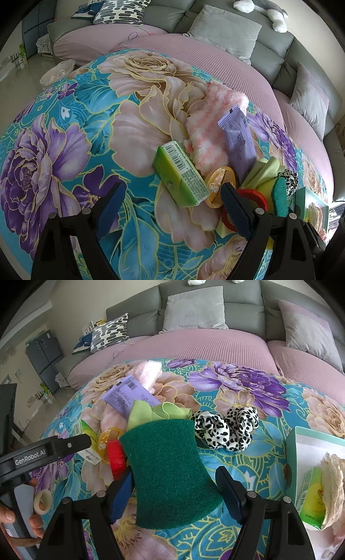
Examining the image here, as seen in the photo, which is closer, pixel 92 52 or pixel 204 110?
pixel 204 110

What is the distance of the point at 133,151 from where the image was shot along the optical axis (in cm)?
15.8

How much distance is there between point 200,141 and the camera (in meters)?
0.16

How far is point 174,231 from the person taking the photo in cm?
12.8

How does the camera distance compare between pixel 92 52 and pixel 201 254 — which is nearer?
pixel 201 254

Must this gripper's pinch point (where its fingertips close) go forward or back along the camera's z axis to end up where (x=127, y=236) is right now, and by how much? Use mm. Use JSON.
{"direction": "back", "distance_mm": 19}

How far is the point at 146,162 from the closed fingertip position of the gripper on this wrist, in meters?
0.04

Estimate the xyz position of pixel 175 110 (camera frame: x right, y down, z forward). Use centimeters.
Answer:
(0.5, -6.0, 20.3)

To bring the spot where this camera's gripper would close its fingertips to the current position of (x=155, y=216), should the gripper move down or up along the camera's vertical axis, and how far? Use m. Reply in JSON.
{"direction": "down", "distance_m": 0.040}

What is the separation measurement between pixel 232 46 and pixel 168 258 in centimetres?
84.3

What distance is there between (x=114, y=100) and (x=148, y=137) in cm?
8.3

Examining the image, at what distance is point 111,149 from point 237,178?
0.17 meters

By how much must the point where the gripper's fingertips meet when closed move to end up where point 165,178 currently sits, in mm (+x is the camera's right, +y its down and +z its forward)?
(-7, -4, 6)

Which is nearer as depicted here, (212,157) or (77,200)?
(77,200)

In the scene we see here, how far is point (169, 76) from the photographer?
249mm

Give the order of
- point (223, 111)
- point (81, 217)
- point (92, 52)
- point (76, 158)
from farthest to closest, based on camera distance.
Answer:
point (92, 52)
point (223, 111)
point (76, 158)
point (81, 217)

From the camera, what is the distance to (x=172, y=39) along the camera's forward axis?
0.43m

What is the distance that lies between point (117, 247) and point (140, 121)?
161mm

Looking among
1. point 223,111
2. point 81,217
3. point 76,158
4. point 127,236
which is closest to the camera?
point 81,217

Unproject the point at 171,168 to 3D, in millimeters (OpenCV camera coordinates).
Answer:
(-1, 18, 118)

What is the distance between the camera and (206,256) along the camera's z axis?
0.12 meters

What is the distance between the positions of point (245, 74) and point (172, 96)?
1.318 feet

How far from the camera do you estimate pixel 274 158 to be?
128 millimetres

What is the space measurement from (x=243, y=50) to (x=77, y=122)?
80.2 centimetres

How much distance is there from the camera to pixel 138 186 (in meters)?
0.14

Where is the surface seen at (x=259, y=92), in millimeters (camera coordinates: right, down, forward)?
(316, -204, 373)

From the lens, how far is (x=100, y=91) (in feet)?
0.60
